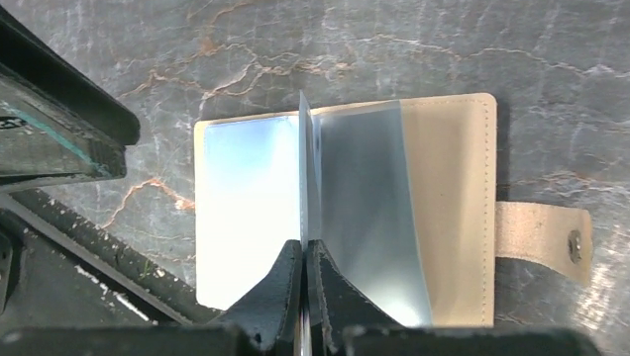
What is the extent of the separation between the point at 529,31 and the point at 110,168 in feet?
0.540

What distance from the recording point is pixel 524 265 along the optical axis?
163 millimetres

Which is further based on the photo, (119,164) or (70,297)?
(70,297)

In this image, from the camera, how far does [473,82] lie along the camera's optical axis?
6.83 inches

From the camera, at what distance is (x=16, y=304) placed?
1.102 feet

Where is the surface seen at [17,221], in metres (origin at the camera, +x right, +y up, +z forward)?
(-0.243, -0.035, 0.343)

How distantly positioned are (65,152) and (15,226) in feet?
0.829

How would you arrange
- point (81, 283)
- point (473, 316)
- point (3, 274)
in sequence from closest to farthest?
point (473, 316)
point (81, 283)
point (3, 274)

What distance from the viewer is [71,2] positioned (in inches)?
12.07

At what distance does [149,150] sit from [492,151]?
0.200 m

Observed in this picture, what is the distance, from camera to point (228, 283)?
0.223 metres

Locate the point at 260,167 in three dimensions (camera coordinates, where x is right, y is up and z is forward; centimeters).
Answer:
(-2.7, 0.5, 21.2)

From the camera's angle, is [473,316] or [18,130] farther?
[473,316]

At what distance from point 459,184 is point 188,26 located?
178 mm

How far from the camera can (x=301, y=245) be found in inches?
5.40

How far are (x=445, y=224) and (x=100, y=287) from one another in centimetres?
23.9

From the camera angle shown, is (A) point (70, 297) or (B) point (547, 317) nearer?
(B) point (547, 317)

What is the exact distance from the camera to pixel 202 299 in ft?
0.764

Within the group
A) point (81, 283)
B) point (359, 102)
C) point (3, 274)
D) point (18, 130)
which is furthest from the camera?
point (3, 274)

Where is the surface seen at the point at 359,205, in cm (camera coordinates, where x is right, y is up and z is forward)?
(1.9, -1.2, 18.9)

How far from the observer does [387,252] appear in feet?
0.598

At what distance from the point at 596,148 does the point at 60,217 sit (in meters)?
0.338

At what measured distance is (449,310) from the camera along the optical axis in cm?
17.1
